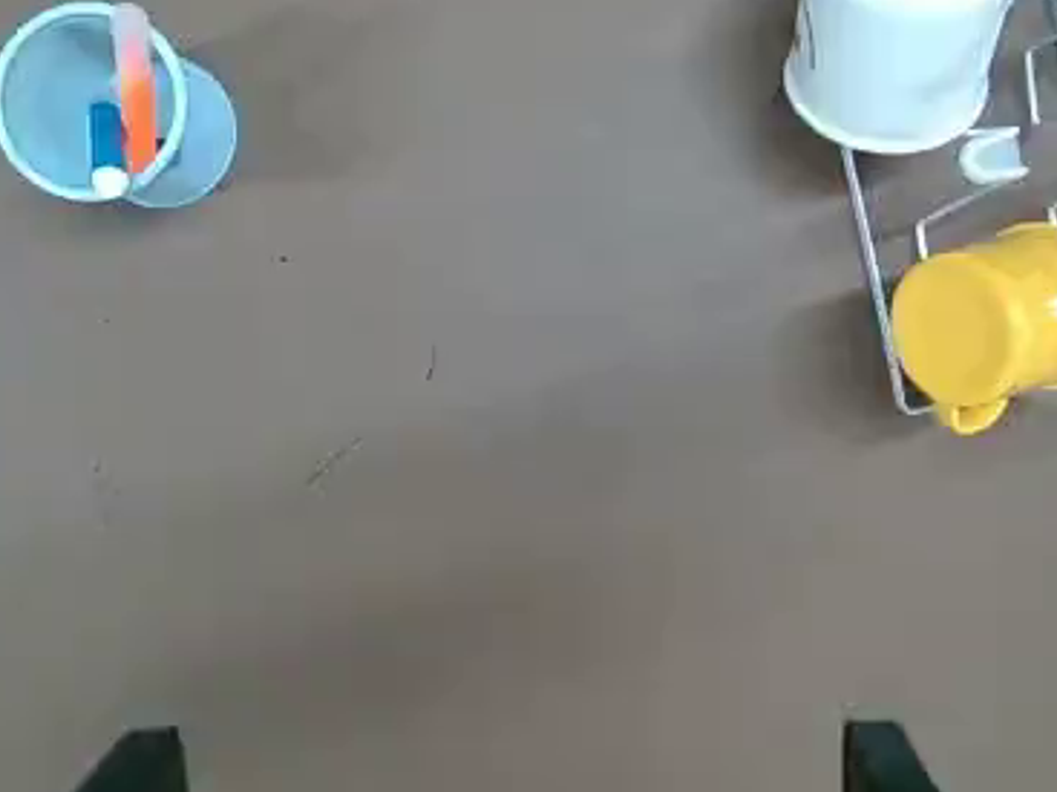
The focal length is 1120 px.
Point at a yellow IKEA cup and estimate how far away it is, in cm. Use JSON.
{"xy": [1000, 318], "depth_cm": 44.3}
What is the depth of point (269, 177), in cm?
60.6
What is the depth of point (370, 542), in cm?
61.6
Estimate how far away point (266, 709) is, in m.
0.621
